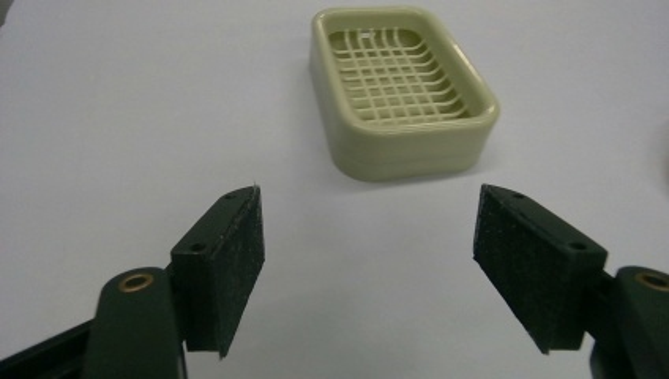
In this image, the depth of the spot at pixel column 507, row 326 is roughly 0.14 meters.
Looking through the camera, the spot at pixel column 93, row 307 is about 0.14 meters away.
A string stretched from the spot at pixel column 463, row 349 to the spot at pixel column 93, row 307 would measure 0.15 meters.
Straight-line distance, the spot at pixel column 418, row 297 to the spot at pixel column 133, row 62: 0.24 meters.
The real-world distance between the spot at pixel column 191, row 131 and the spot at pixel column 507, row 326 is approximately 0.19 meters.
